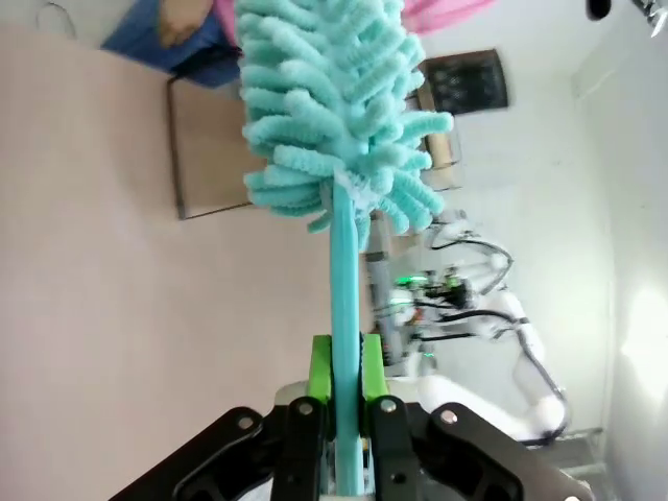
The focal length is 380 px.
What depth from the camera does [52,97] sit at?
0.30m

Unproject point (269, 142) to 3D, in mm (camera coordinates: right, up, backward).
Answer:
(-23, 40, -127)

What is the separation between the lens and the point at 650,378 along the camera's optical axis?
83.90 inches

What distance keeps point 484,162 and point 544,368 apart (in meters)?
2.90

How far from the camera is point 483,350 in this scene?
139.72 inches

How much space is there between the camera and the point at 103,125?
372mm

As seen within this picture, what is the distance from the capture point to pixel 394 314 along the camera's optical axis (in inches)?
86.18

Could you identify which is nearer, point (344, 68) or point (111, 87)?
point (344, 68)

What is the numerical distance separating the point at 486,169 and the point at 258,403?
3.45 metres

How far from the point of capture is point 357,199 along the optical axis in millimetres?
125

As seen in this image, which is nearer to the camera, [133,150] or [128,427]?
[128,427]

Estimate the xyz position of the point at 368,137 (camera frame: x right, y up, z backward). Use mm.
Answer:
(11, 40, -122)

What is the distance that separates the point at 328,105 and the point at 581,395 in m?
4.33

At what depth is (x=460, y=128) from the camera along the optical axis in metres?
3.45

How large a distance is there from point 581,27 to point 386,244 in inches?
82.78

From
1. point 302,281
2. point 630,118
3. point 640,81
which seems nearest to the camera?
point 302,281

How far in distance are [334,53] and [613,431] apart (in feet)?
14.45

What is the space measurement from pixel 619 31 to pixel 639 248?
165.7cm

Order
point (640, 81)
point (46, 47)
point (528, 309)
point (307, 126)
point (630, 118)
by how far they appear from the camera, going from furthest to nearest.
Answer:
point (528, 309), point (630, 118), point (640, 81), point (46, 47), point (307, 126)

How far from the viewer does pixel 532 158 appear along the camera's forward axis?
3.25 metres

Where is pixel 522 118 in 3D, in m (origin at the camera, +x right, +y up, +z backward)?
(1.834, 1.346, -3.229)

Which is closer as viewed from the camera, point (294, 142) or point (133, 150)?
point (294, 142)

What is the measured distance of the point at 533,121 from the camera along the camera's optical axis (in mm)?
3184
